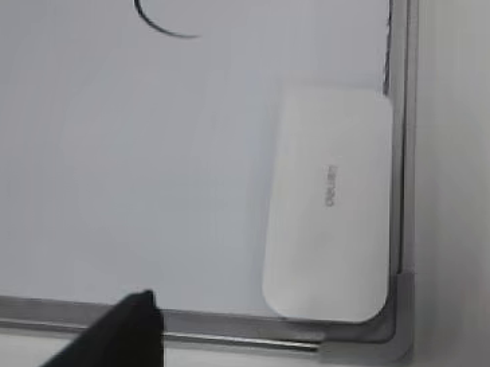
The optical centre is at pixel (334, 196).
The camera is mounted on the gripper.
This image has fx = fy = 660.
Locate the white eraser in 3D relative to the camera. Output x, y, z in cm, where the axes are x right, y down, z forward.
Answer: (-0.3, 0.7, 32.7)
